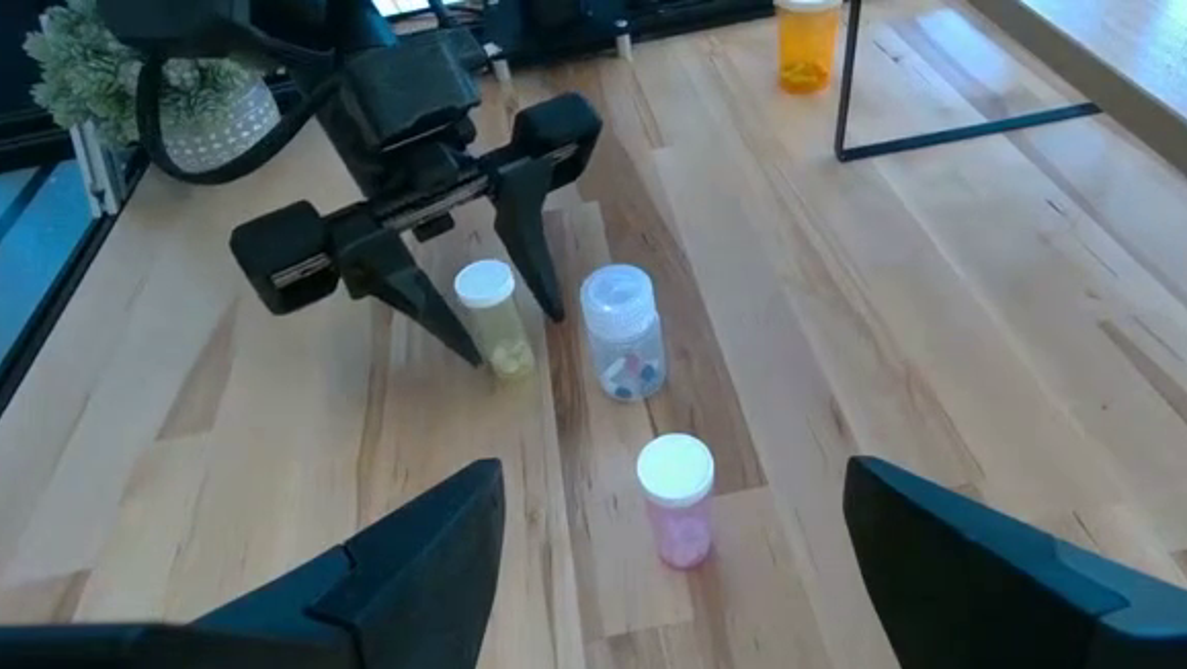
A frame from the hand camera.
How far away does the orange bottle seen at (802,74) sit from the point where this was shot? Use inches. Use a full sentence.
The orange bottle seen at (802,74) has a depth from the camera of 19.3 inches.
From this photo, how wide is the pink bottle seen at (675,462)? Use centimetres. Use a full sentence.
The pink bottle seen at (675,462) has a width of 2.0 centimetres.
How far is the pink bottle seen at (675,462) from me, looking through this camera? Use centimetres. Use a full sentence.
The pink bottle seen at (675,462) has a depth from the camera of 22.9 centimetres.
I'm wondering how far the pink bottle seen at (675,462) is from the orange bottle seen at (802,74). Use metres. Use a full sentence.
The 3D distance between the orange bottle seen at (802,74) and the pink bottle seen at (675,462) comes to 0.381 metres.
